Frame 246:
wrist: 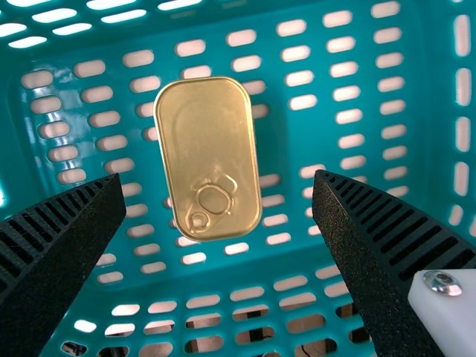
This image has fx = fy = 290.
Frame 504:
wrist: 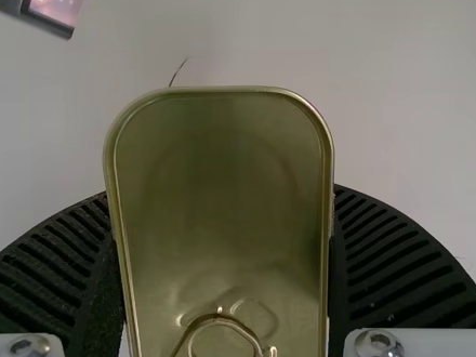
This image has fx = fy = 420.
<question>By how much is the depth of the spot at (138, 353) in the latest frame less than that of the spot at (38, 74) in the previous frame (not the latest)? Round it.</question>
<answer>8cm</answer>
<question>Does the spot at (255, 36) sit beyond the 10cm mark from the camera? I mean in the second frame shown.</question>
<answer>yep</answer>
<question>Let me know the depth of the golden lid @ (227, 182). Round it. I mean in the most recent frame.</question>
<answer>approx. 11cm</answer>
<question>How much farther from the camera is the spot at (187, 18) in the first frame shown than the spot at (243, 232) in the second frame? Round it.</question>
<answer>8cm</answer>
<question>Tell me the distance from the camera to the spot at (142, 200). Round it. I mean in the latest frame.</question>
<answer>approx. 11cm</answer>
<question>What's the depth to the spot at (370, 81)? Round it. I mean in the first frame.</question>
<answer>approx. 22cm</answer>
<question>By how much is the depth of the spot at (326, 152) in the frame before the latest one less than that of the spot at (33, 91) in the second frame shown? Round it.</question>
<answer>4cm</answer>
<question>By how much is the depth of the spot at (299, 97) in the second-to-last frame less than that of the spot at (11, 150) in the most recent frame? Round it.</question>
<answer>6cm</answer>
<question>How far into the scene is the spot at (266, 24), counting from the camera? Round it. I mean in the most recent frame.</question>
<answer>approx. 25cm</answer>
